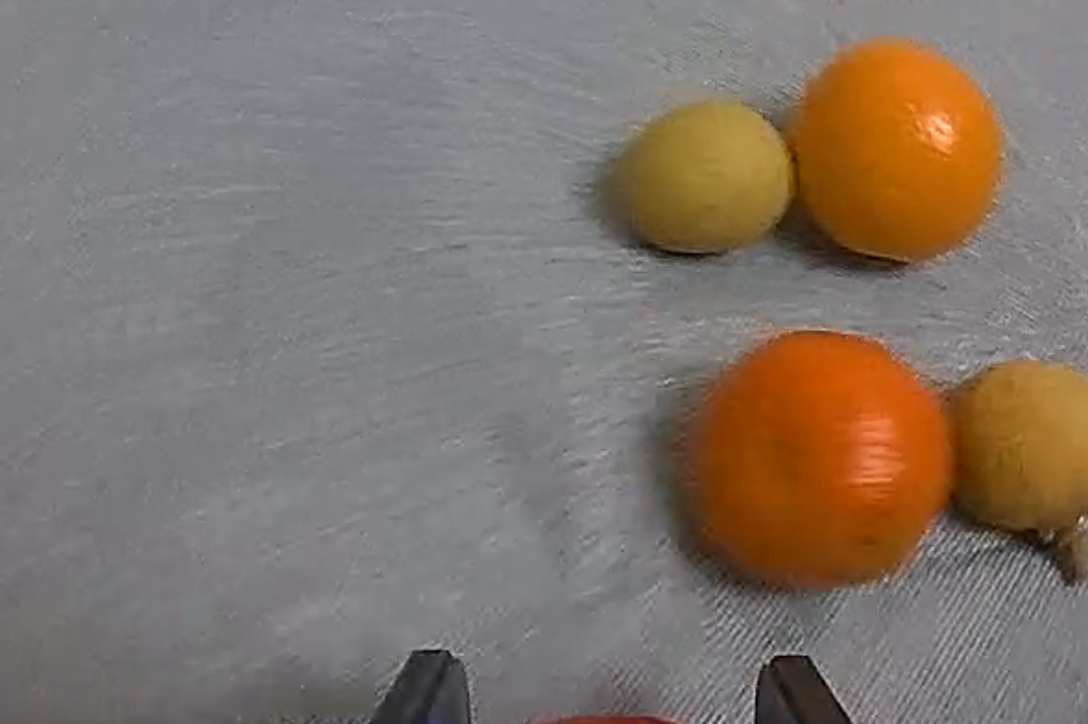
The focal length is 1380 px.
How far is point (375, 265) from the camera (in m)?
0.228
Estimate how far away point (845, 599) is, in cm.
20.6
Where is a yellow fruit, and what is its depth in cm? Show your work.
Location: (701, 176)
Endpoints: (617, 217), (785, 145)
Size in pixels = √((785 − 617)² + (217 − 145)²) = 183 px
Actual size ≈ 3.1 cm
Distance from the camera = focal length × actual size / size in pixels = 1380 × 3.1 / 183 = 23.4 cm
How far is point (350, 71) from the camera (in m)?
0.250
